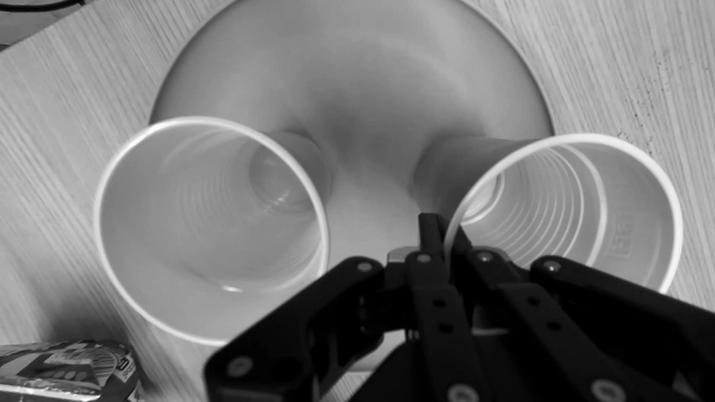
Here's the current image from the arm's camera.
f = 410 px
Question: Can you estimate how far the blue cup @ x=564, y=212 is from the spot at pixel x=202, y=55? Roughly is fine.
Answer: It's about 9 inches.

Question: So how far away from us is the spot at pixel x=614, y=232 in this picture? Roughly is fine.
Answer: 7 inches from the camera.

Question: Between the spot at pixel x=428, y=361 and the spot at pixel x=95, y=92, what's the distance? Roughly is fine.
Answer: approx 11 inches

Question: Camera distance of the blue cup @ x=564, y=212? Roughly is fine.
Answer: That's 8 inches.

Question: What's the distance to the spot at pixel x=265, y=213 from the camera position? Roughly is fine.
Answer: Roughly 11 inches from the viewpoint.

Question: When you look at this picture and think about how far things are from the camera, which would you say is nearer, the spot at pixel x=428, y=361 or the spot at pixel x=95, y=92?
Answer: That's the spot at pixel x=428, y=361.

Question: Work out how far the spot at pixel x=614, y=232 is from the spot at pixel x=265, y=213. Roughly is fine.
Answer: Around 8 inches, point to point.

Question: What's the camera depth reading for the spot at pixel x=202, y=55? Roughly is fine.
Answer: Roughly 10 inches.

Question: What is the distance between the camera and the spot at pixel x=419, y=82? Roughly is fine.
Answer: Around 10 inches.

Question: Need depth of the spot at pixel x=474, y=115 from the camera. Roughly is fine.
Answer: 10 inches from the camera.

